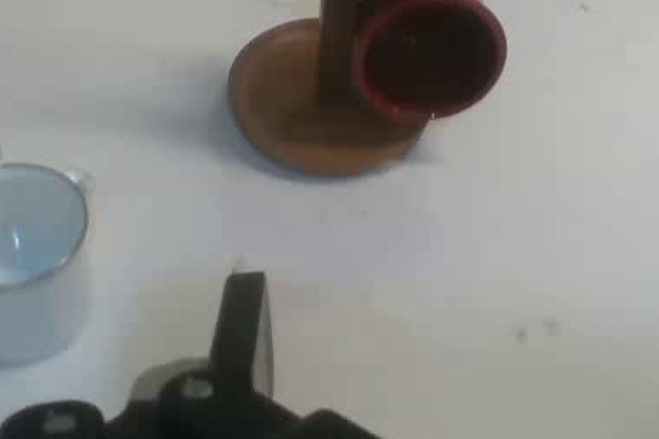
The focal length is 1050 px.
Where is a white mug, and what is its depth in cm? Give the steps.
Location: (4, 234)
Edge pixels: (6, 164), (6, 363)
Apparent span = 363 - 164 = 199 px
Real span ≈ 11.2 cm
Distance = focal length * real span / apparent span = 1050 * 11.2 / 199 = 59.1 cm
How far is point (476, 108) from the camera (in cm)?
76.4
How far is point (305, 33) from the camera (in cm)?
78.1
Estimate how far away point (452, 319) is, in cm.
63.3
